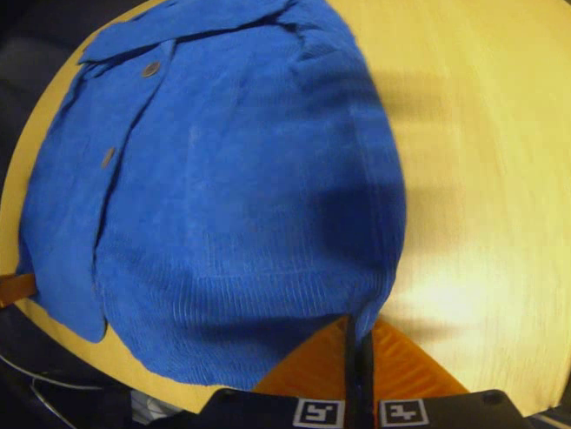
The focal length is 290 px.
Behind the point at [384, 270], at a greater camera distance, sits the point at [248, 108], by 50 mm.
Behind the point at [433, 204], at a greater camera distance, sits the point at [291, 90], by 37 mm.
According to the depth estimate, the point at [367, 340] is 115 mm from the camera.
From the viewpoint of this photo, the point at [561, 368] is 88 mm away.
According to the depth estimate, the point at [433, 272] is 134 mm from the camera.
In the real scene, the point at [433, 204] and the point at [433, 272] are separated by 44 mm, point to point.
